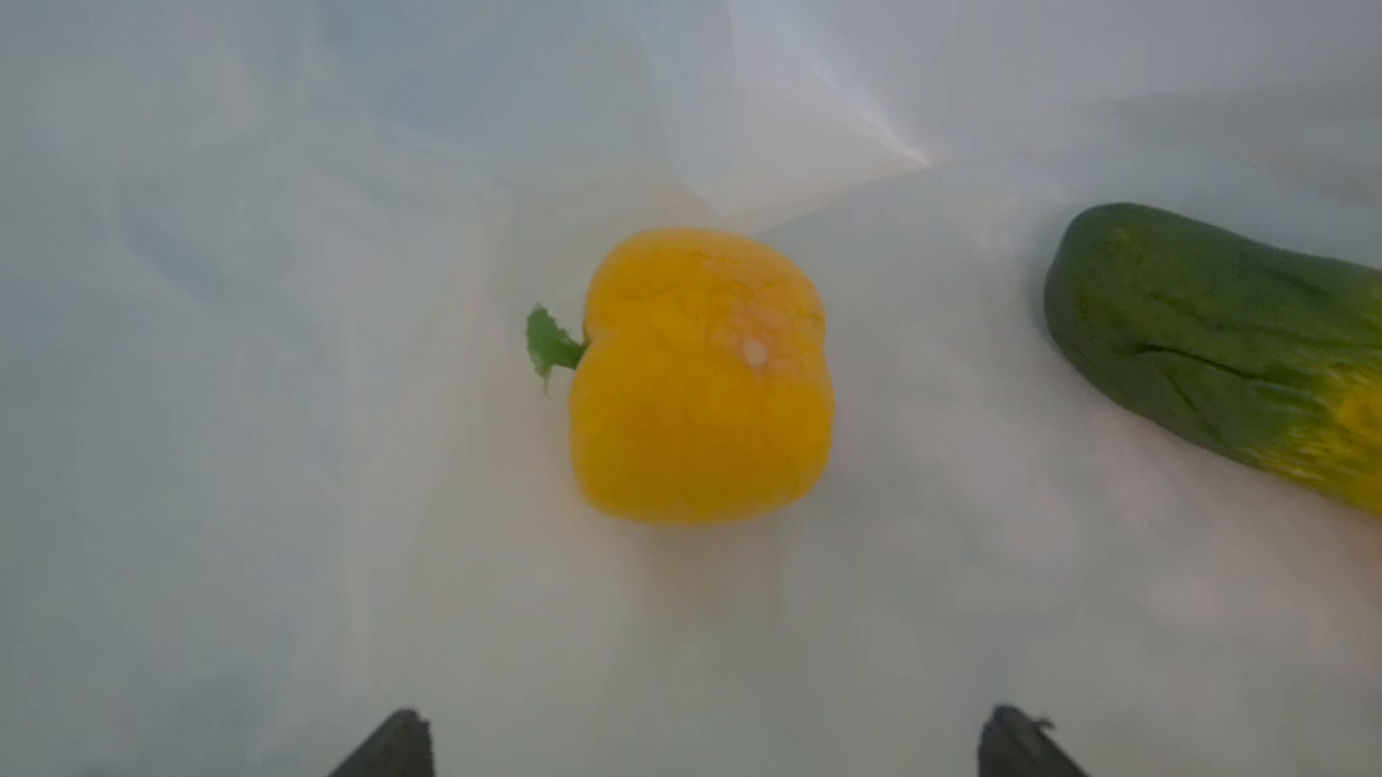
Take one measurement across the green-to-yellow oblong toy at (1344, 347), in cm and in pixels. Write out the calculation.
True span ~ 5.2 cm
Edges: (1291, 481), (1375, 270)
Apparent span = sqrt((1375 - 1291)**2 + (481 - 270)**2) = 227 px
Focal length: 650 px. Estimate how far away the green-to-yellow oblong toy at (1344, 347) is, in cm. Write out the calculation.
Depth = focal length * true span / apparent span = 650 * 5.2 / 227 = 14.9 cm
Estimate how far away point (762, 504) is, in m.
0.154
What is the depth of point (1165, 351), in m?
0.164
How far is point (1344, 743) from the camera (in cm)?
14.8
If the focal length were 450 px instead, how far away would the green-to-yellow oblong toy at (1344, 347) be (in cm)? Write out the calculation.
Depth = focal length * true span / apparent span = 450 * 5.2 / 227 = 10.3 cm
